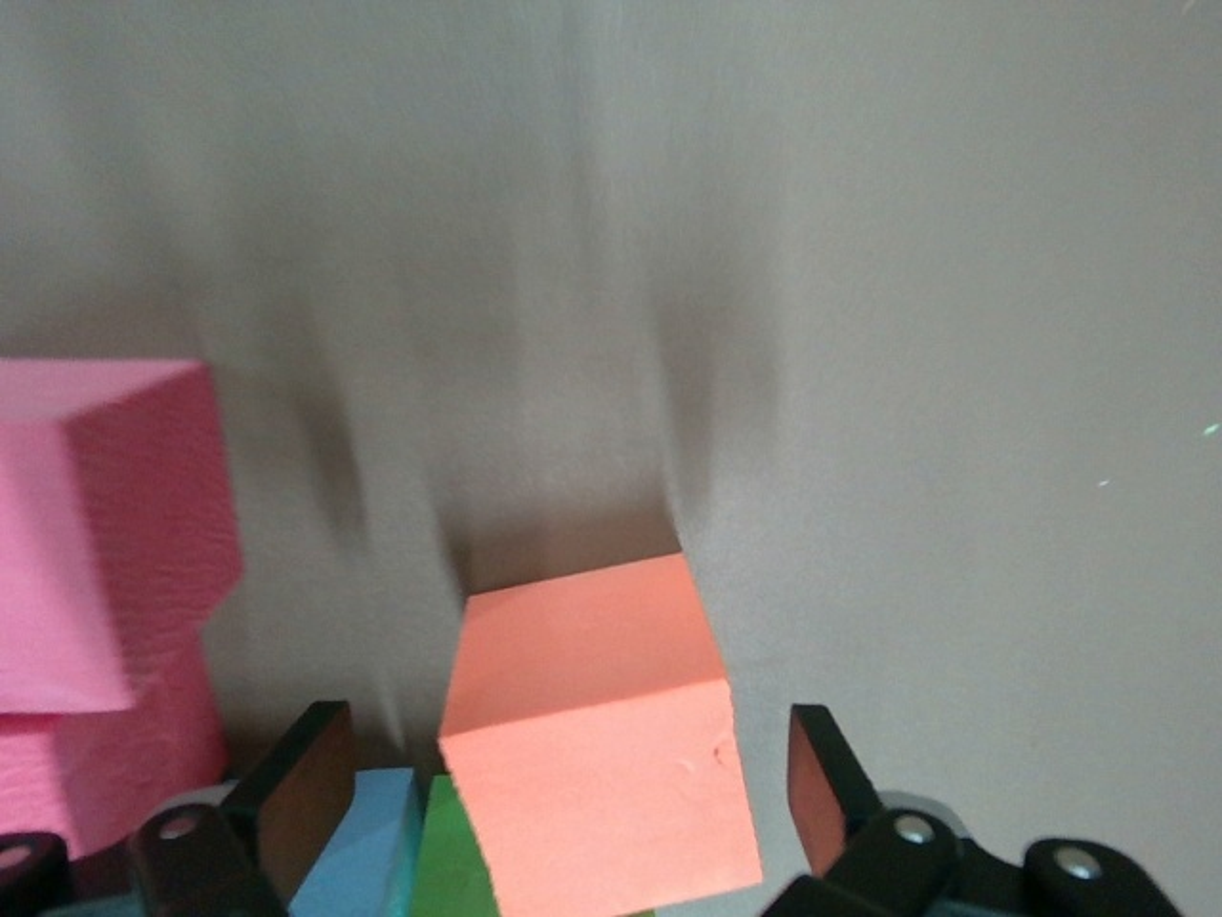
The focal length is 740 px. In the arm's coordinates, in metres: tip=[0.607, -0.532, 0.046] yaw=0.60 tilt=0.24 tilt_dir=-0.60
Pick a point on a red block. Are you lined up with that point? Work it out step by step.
Red block: pixel (83, 774)
Spot straight below the gripper: (570, 746)
Gap right in the picture: about -0.101 m
Gap up in the picture: about 0.003 m
Picture right, in the arm's axes = (cos(yaw), sin(yaw)) = (cos(0.60), sin(0.60)) = (0.825, 0.565)
Picture up, in the arm's axes = (-sin(yaw), cos(yaw)) = (-0.565, 0.825)
Move = gap right * picture right + gap up * picture up = -0.101 * (0.825, 0.565) + 0.003 * (-0.565, 0.825) = (-0.085, -0.055) m
Target = tip + move = (0.607, -0.532) + (-0.085, -0.055) = (0.522, -0.587) m
Length of the move = sqrt((-0.085)^2 + (-0.055)^2) = 0.101 m
Lined up (within 0.02 m)? 0.101 >= 0.02, so no
